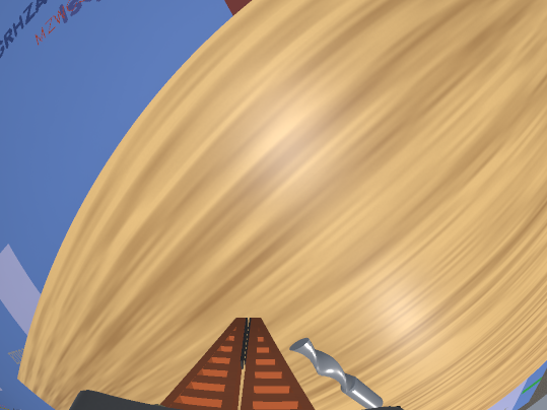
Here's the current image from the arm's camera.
depth from camera for point (54, 135)
Use mm. No need to be exact. Just the number. 86
Please estimate how far point (54, 135) lies from point (41, 191). Use mm. No need to be exact. Just the number. 28
Find out if point (122, 357) is farther than 50 millimetres from the camera Yes
Check whether the distance from the camera to point (278, 303) is below 300 millimetres. Yes
depth of point (186, 326)
Use mm. No need to be exact. Just the number. 110
Work out whether point (41, 191) or point (473, 327) is the more distant one. point (473, 327)
how far is point (122, 357) from point (404, 166) in real life
Use mm. No need to be exact. Just the number. 168
How far off is point (186, 326) from point (278, 303)? Use mm. No need to be exact. Just the number. 45
